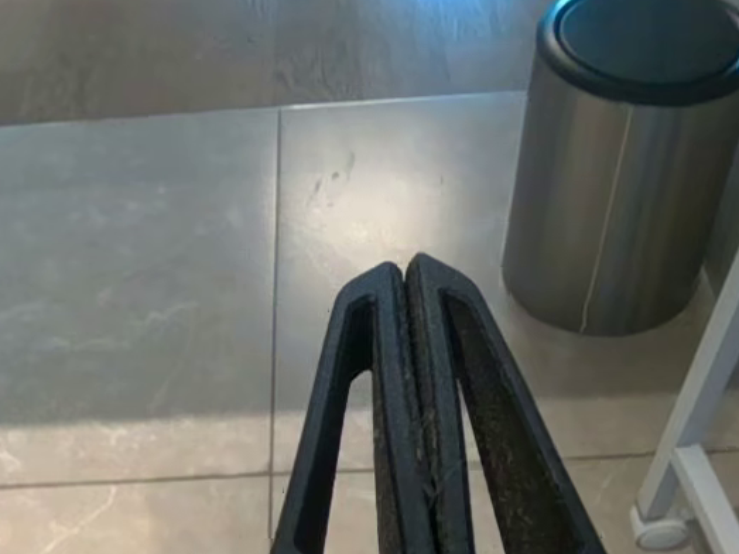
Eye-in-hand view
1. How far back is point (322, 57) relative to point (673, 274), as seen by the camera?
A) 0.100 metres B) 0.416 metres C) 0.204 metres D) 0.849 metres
B
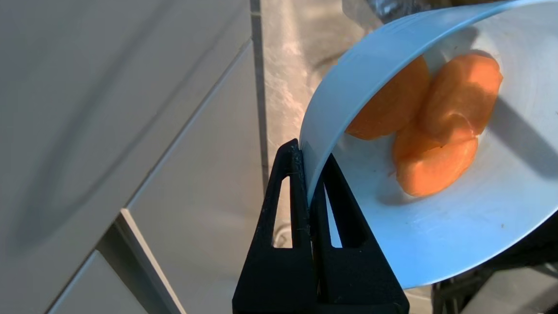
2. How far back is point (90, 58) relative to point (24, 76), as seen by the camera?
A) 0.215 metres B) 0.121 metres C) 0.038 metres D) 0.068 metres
C
